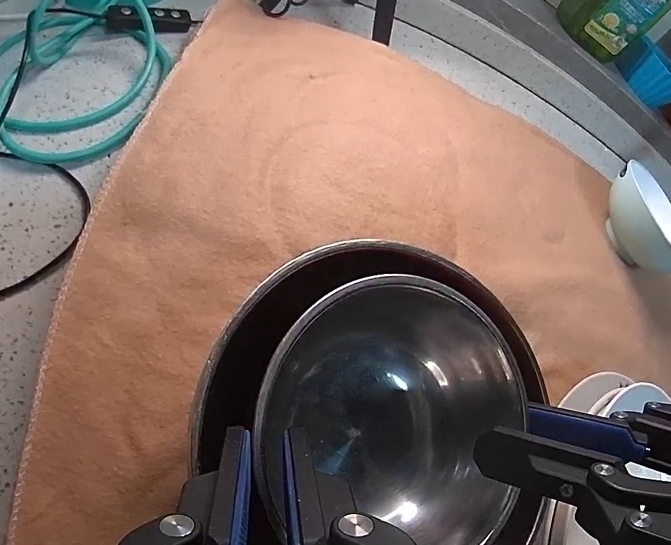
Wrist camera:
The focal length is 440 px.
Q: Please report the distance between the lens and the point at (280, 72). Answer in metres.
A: about 0.273 m
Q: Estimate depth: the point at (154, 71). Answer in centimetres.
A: about 28.0 cm
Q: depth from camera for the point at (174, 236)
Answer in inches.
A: about 8.0 in
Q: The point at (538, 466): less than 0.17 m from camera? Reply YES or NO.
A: YES
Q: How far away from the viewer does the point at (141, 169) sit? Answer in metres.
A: about 0.203 m
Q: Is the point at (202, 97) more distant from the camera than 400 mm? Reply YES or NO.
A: NO
